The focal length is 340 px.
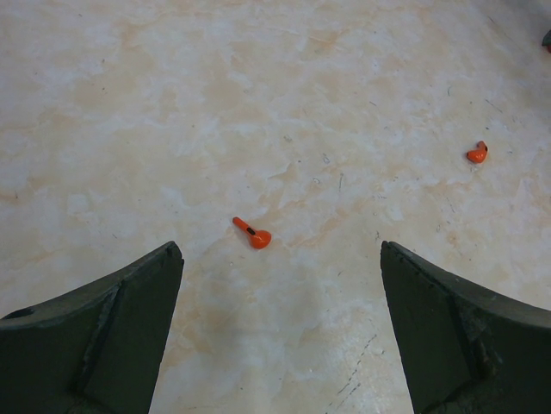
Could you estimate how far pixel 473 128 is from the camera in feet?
1.167

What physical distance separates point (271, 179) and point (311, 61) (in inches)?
5.90

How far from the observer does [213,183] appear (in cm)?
26.9

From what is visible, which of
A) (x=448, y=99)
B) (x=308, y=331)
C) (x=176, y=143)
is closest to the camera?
(x=308, y=331)

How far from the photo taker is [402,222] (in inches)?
11.40

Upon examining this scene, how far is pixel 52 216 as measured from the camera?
0.234 metres

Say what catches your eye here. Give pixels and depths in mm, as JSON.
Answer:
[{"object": "tiny red stemmed plastic earbud", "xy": [251, 235], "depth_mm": 245}]

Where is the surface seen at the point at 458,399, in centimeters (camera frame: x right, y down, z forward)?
(4.5, 4.9, 8.4)

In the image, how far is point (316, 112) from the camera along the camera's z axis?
32.1 cm

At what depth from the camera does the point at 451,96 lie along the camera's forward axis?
370mm

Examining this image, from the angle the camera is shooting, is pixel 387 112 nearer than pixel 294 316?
No

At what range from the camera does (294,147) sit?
29.9cm

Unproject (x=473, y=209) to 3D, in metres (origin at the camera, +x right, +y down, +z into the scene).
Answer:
(0.180, 0.001, 0.311)

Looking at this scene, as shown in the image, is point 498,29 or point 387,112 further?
point 498,29

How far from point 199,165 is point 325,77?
165mm

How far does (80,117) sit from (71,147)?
1.15 inches

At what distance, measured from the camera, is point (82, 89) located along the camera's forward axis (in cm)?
28.1

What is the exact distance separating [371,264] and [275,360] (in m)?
0.104
